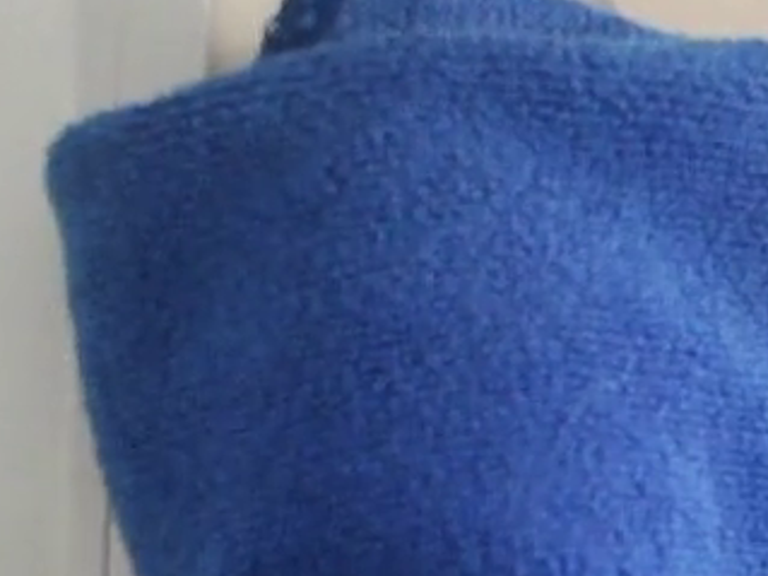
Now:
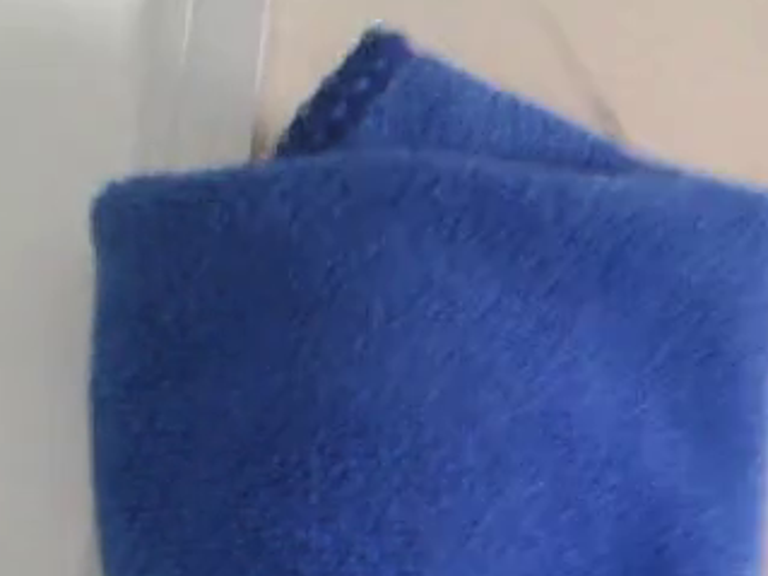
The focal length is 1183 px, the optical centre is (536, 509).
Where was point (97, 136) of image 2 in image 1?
[37, 80]
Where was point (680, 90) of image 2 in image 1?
out of view
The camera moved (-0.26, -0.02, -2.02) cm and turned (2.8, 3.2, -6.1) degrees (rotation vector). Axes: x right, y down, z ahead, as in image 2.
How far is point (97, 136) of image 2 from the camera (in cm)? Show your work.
Same point in image 1: (37, 80)
Lens distortion: small
With the camera's turn undone = (37, 80) rotated by (-2.8, -3.2, 6.1) degrees = (13, 81)
Shift in x = 13 − 97 = -84 px
Pixels from centre = 13 − 536 = -523 px
Depth = (focal length × move right − pixels from centre × move ahead) ÷ shift = (1183 × (-0.26) − (-523) × (-2.02)) ÷ (-84) = (-307.58 − 1056.46) ÷ (-84) = -1364.04 ÷ (-84) = 16.2 cm
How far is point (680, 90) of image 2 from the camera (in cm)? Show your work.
Same point in image 1: out of view, so can't triangulate
Depth by eye ≈ 19.1 cm
